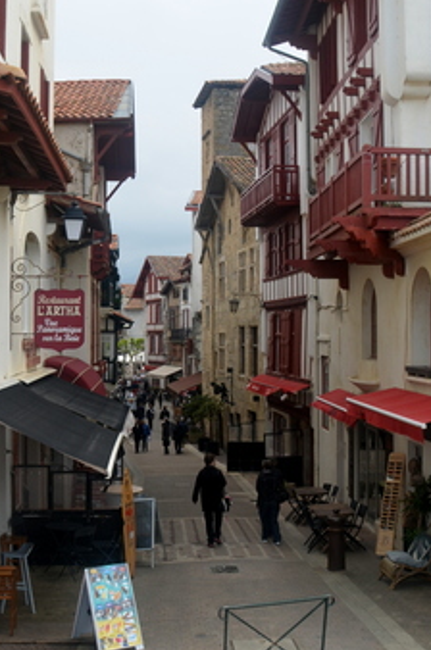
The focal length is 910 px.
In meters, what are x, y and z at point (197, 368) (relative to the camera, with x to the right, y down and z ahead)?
(-1.02, 2.43, 51.53)

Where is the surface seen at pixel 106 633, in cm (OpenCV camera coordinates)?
(-115, 326, 976)

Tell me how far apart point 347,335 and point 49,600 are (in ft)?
30.6

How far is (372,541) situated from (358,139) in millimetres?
7589

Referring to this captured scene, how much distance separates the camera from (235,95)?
42.3 meters

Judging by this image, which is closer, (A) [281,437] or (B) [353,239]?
(B) [353,239]

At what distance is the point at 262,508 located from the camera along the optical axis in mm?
16081

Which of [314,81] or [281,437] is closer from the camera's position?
[314,81]

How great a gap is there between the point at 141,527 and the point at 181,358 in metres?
46.1

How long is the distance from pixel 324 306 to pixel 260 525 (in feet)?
19.8

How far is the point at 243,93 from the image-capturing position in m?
29.0

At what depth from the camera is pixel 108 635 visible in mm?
9757

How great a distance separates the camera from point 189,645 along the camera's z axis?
1005 centimetres

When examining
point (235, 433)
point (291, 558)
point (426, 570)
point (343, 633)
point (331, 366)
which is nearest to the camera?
point (343, 633)

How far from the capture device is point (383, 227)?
44.7 ft

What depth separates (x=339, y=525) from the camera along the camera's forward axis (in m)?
14.0

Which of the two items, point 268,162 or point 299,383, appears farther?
point 268,162

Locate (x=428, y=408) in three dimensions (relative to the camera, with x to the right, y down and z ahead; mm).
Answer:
(2744, 1078, 11751)

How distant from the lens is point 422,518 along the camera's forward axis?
1320 cm

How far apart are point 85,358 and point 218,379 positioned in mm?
17365

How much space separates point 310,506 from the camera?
54.8 feet

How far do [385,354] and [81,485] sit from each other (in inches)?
348

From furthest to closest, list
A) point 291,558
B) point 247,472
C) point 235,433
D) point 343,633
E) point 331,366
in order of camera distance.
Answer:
point 235,433
point 247,472
point 331,366
point 291,558
point 343,633
